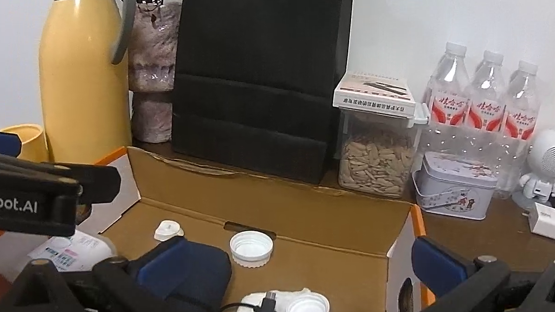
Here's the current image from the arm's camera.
The image puts the cardboard box at pixel (x=340, y=244) at a depth of 0.349 meters.
The white bottle cap at pixel (x=250, y=246) has a width of 0.040 meters.
The distance from the camera to the white bottle cap at pixel (x=250, y=246) is 0.324 meters.
